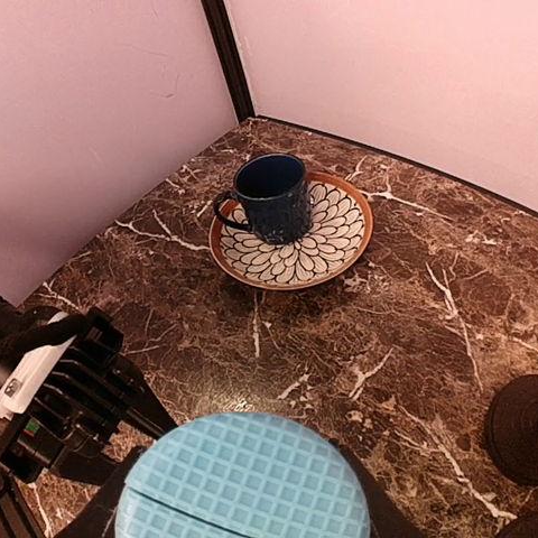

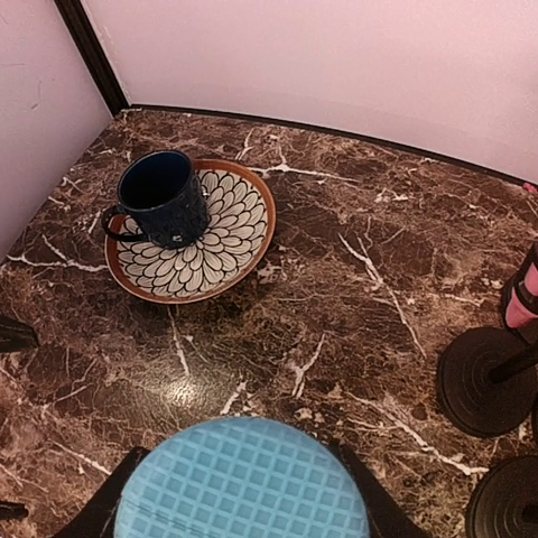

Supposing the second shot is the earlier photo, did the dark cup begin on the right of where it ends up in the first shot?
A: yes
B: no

B

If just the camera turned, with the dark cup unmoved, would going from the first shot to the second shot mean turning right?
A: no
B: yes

B

